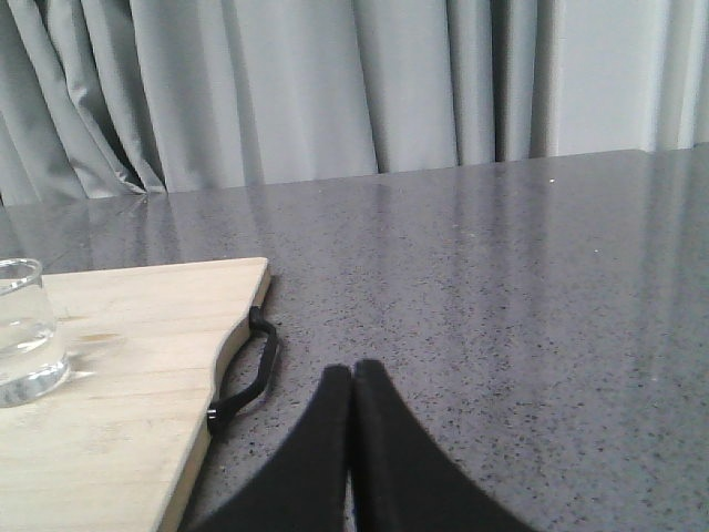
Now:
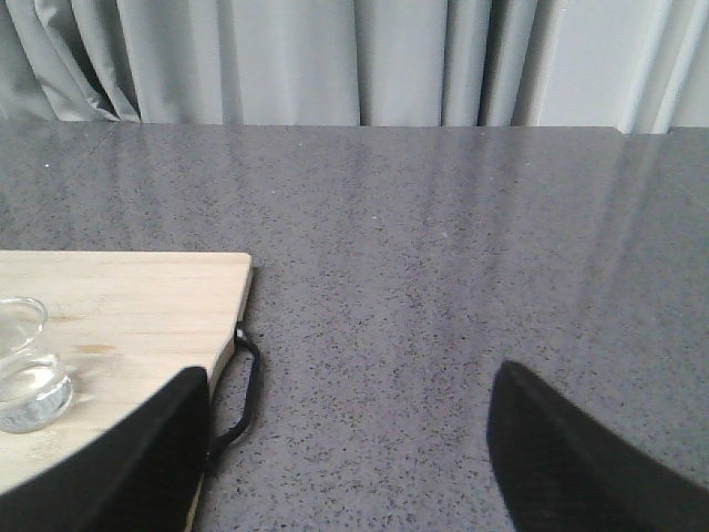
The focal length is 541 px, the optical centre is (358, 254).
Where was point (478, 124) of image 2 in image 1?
[496, 160]
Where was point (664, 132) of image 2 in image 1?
[690, 146]
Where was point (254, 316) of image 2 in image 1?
[272, 310]
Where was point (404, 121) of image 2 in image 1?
[422, 165]
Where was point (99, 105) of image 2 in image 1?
[126, 179]
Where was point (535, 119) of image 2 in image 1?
[553, 149]
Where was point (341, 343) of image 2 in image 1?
[367, 322]
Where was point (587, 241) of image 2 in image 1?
[628, 226]
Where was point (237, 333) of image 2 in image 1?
[252, 315]
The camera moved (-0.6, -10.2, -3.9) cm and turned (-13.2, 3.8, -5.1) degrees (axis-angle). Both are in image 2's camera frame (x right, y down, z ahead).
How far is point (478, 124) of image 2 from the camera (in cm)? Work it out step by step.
Same point in image 1: (496, 160)
Lens distortion: small
Corrected for the turn = (496, 160) rotated by (13.2, -3.8, 5.1) degrees = (480, 39)
Parallax in y = 39 - 124 = -85 px
Pixels from centre = 39 - 254 = -215 px
Depth = (focal length * move down - pixels from centre * move ahead) / parallax = (541 * (-10.2) - (-215) * (-3.9)) / (-85) = (-5518.2 - 838.5) / (-85) = -6356.7 / (-85) = 74.8 cm
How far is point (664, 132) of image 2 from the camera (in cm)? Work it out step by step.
Same point in image 1: (690, 146)
Lens distortion: small
Corrected for the turn = (690, 146) rotated by (13.2, -3.8, 5.1) degrees = (677, 45)
Parallax in y = 45 - 132 = -87 px
Pixels from centre = 45 - 254 = -209 px
Depth = (focal length * move down - pixels from centre * move ahead) / parallax = (541 * (-10.2) - (-209) * (-3.9)) / (-87) = (-5518.2 - 815.1) / (-87) = -6333.3 / (-87) = 72.8 cm
